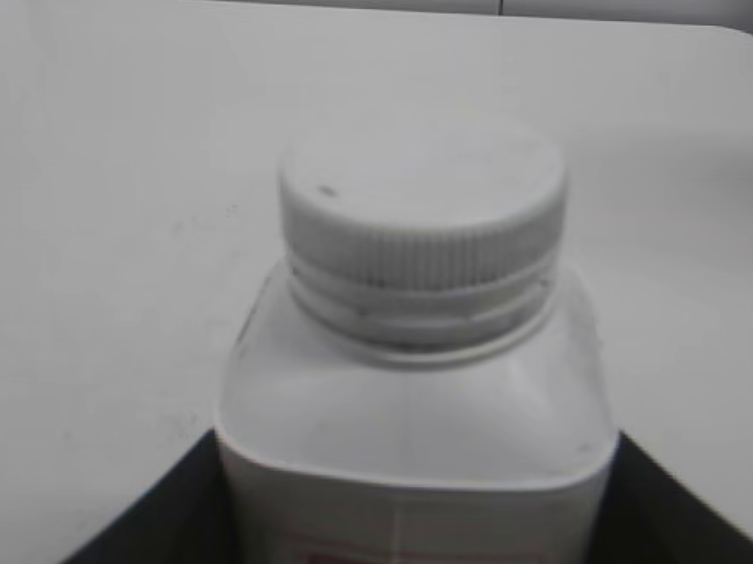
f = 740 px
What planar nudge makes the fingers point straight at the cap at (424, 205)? Right: 0.1 cm; up: 4.9 cm.
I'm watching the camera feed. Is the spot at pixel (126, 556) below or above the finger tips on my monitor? Below.
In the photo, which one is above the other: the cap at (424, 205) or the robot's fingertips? The cap at (424, 205).
